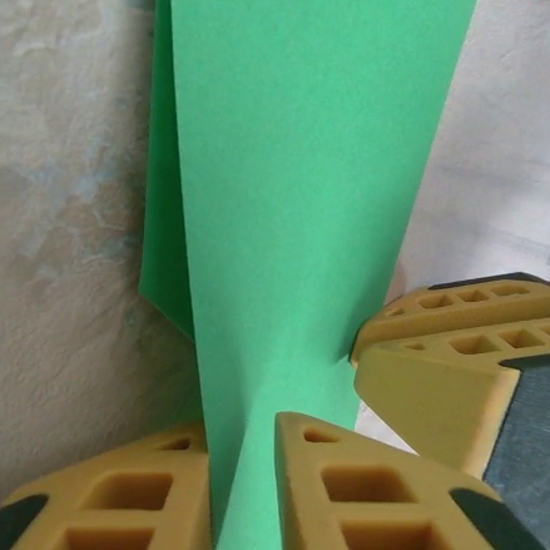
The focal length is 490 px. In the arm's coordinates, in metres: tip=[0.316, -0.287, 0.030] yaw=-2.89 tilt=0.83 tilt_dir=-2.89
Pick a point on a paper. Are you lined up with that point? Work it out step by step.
Paper: at (315, 65)
Where the gripper would land if it went straight down: (228, 424)
Error right in the image ≈ 0.029 m
Error up in the image ≈ 0.064 m
Image right, in the arm's axes = (cos(yaw), sin(yaw)) = (cos(-2.89), sin(-2.89)) = (-0.969, -0.249)
Image up, in the arm's axes = (-sin(yaw), cos(yaw)) = (0.249, -0.969)
Move = error right × image right + error up × image up = 0.029 × (-0.969, -0.249) + 0.064 × (0.249, -0.969) = (-0.012, -0.069) m
Goal = tip + move = (0.316, -0.287) + (-0.012, -0.069) = (0.304, -0.356) m
Length of the move = √((-0.012)² + (-0.069)²) = 0.070 m
Lined up (within 0.02 m)? 0.070 ≥ 0.02, so no
